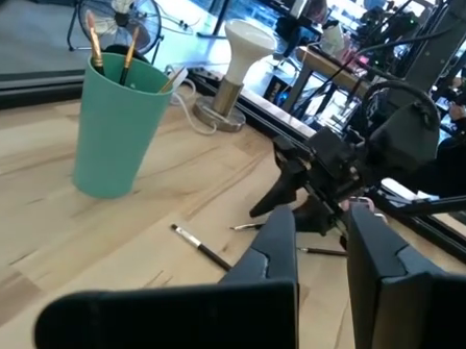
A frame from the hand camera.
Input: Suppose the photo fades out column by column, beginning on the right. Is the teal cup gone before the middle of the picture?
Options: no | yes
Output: no
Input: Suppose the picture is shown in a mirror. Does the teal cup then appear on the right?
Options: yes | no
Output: yes
